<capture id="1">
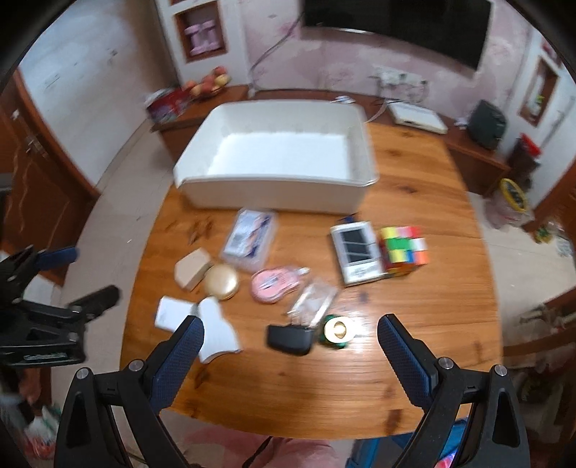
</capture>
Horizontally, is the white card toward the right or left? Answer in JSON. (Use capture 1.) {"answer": "left"}
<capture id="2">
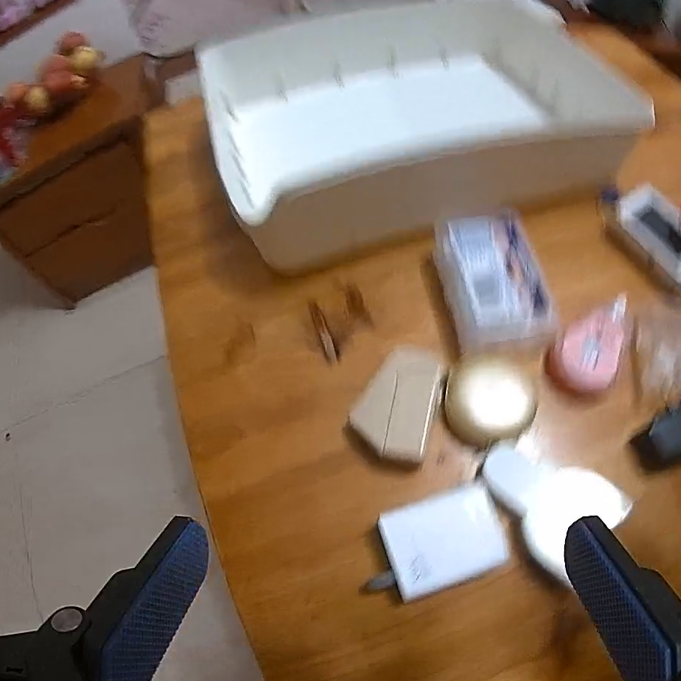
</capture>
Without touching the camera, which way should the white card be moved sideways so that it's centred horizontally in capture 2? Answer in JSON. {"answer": "left"}
